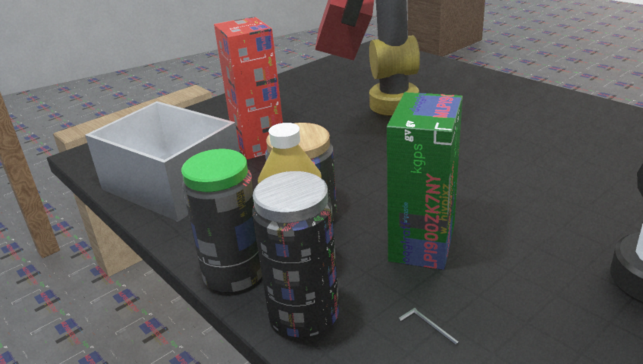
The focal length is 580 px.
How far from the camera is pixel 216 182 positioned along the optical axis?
561mm

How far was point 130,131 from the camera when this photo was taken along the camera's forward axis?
85.8 cm

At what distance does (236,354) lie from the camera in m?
1.721

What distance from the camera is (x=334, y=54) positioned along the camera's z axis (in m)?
0.780

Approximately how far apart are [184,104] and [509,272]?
159.7cm

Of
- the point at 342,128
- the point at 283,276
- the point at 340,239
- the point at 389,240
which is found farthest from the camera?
the point at 342,128

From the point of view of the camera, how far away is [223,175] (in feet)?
1.850

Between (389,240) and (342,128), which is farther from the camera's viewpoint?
(342,128)

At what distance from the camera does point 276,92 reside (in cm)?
86.6

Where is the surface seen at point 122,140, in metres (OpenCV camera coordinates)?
(-0.293, -0.061, 0.851)

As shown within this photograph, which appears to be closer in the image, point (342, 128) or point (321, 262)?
point (321, 262)

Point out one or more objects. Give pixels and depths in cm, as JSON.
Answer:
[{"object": "bin", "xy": [161, 141], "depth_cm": 91.1}, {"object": "hex key", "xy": [430, 323], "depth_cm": 57.3}, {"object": "jar", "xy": [222, 218], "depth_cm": 57.9}, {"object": "block", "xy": [340, 32], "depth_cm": 74.8}]

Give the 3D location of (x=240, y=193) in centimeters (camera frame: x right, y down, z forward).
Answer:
(-8.1, 1.2, 57.8)

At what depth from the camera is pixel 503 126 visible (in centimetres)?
93.7

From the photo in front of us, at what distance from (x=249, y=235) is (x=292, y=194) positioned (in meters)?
0.117

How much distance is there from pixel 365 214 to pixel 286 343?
233 millimetres

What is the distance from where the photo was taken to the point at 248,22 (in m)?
0.851

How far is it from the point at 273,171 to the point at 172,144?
15.42 inches
